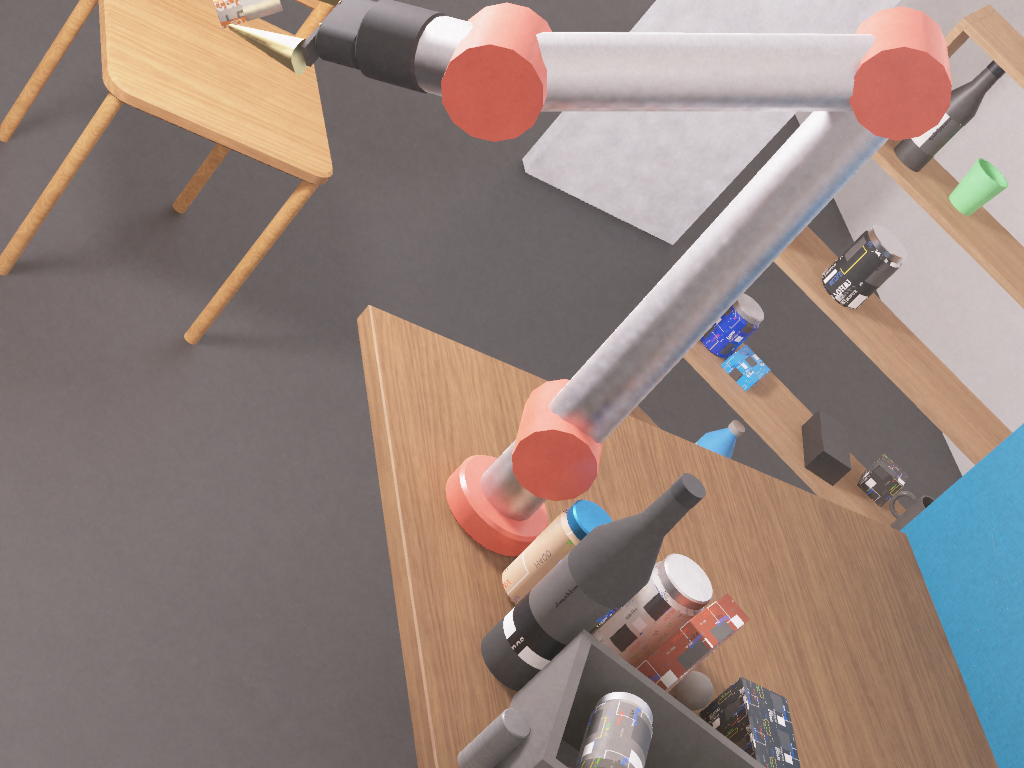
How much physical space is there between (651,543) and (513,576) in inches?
9.35

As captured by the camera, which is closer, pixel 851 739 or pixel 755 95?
pixel 755 95

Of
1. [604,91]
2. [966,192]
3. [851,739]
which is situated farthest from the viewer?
[966,192]

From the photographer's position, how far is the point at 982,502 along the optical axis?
2615mm

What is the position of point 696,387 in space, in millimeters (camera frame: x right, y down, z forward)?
(453, 9, 4640)

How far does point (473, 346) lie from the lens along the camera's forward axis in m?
4.133

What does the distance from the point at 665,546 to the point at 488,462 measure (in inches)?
11.75

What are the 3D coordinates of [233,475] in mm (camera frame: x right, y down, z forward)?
(-493, 162, 3351)

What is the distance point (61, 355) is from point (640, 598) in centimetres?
160.6

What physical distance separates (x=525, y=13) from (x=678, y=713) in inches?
27.59

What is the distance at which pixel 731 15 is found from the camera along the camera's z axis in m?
4.599

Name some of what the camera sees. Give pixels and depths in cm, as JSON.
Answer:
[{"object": "jar", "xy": [657, 609], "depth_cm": 198.1}, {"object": "bottle", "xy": [585, 587], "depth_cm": 185.6}]

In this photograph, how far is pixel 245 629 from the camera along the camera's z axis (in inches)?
122.43

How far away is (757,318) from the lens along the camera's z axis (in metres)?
3.520

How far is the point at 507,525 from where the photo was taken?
6.766ft

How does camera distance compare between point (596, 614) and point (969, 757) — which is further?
point (969, 757)

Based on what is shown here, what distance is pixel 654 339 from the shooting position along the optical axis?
1925 mm

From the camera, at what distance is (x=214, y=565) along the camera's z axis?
316.6cm
